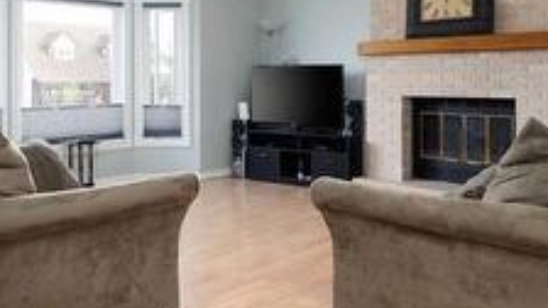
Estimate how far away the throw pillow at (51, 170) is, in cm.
240.6
